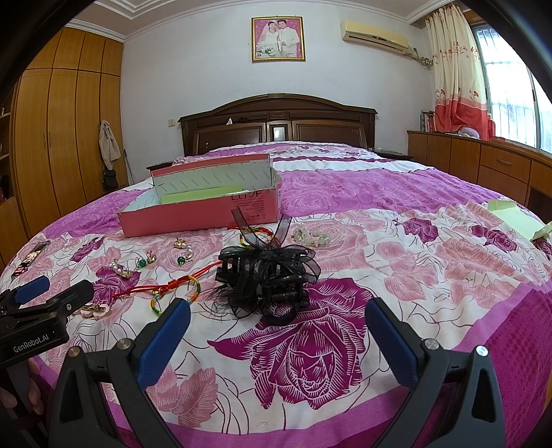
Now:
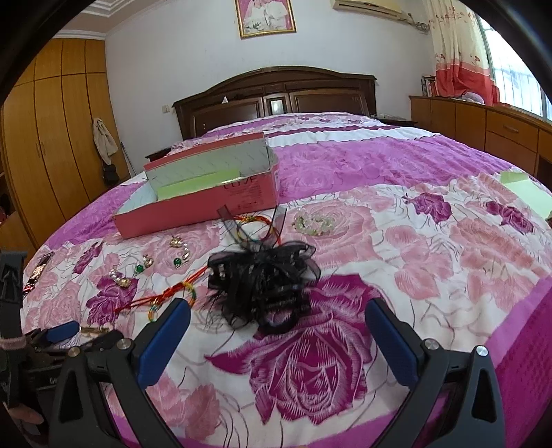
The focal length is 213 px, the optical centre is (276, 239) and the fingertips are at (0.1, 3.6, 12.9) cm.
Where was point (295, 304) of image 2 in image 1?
[296, 298]
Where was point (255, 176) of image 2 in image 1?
[261, 191]
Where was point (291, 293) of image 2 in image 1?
[294, 287]
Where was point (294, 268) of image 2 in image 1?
[297, 266]
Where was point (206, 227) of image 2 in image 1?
[209, 234]
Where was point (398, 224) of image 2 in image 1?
[388, 240]
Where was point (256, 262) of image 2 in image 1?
[264, 258]
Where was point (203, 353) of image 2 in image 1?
[207, 339]
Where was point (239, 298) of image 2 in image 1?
[245, 290]
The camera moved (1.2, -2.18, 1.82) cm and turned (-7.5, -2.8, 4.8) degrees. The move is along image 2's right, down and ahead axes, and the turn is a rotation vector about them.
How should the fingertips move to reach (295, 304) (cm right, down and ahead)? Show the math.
In image 1: (296, 298)
Lens distortion: small
Corrected for the turn = (296, 298) rotated by (7.5, 2.8, -4.8) degrees = (310, 267)
Parallax in y = 267 - 304 = -37 px
Pixels from centre = 267 - 239 = 28 px
Depth = (focal length * move down - pixels from centre * move ahead) / parallax = (213 * (-2.18) - 28 * 1.82) / (-37) = (-464.34 - 50.96) / (-37) = -515.3 / (-37) = 13.9 cm
Right of the camera ≈ 1.3 cm
Down from the camera ≈ 4.4 cm
From the fingertips = (right, down, depth) - fingertips = (1.3, 4.4, 13.9) - (0.1, 3.6, 12.9) = (1.2, 0.8, 1.0) cm
Would the fingertips close on that exact spot? maybe
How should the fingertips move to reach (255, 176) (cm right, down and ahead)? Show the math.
In image 1: (261, 191)
Lens distortion: too large to triangulate
Depth ≈ 25.7 cm
Right of the camera ≈ -2.6 cm
Down from the camera ≈ -7.9 cm
From the fingertips = (right, down, depth) - fingertips = (-2.6, -7.9, 25.7) - (0.1, 3.6, 12.9) = (-2.7, -11.5, 12.8) cm
Would the fingertips close on that exact spot? no
